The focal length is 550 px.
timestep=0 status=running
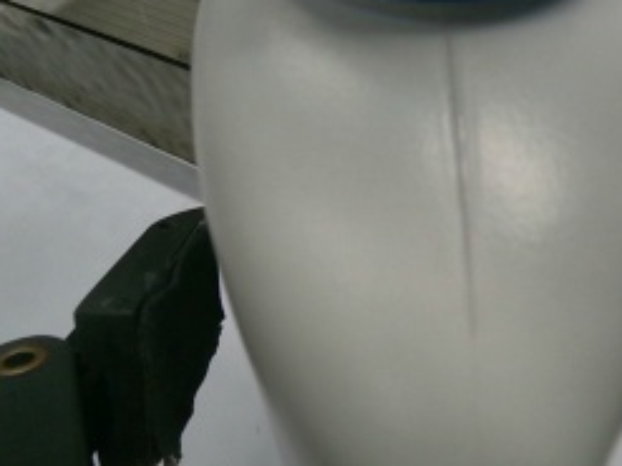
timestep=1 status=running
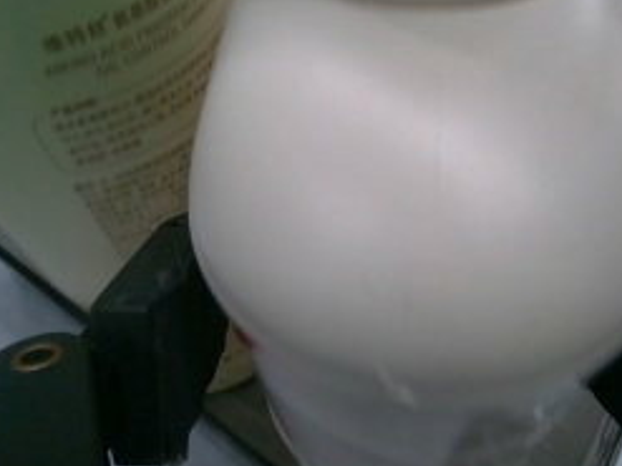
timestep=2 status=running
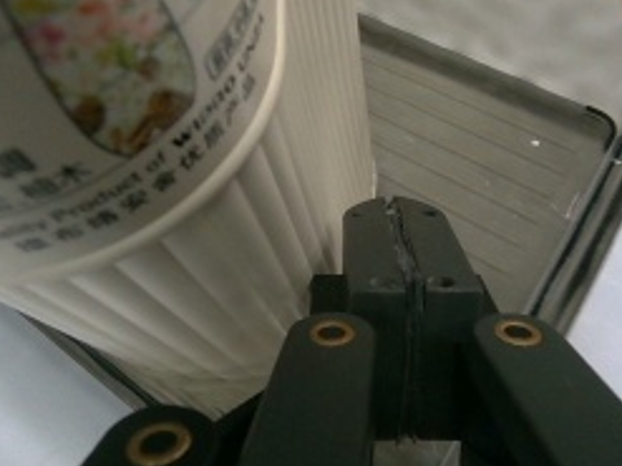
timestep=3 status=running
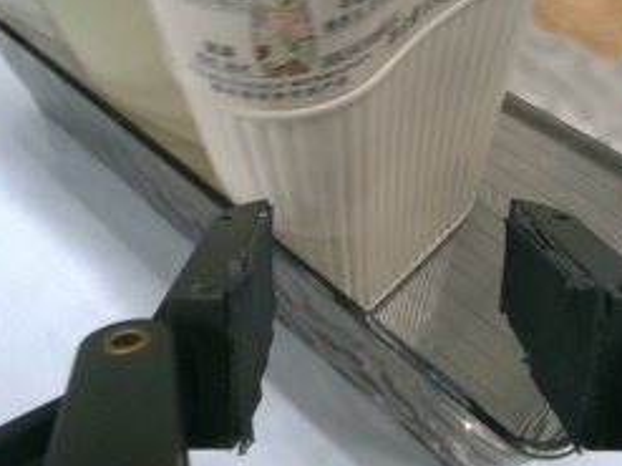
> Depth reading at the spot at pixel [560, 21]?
The spot at pixel [560, 21] sits about 204 millimeters away.
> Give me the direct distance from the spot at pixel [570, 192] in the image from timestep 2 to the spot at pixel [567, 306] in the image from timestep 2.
About 38 millimeters apart.
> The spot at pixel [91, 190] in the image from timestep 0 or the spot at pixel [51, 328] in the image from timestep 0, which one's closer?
The spot at pixel [51, 328] in the image from timestep 0 is nearer the lens.
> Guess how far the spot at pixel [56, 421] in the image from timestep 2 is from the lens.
Around 165 millimeters.
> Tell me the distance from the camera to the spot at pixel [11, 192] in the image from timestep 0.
I'd estimate 315 millimeters.
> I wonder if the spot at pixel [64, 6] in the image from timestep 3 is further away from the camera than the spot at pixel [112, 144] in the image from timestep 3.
no
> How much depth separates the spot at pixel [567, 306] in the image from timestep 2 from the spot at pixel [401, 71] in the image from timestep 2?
Around 44 millimeters, I think.
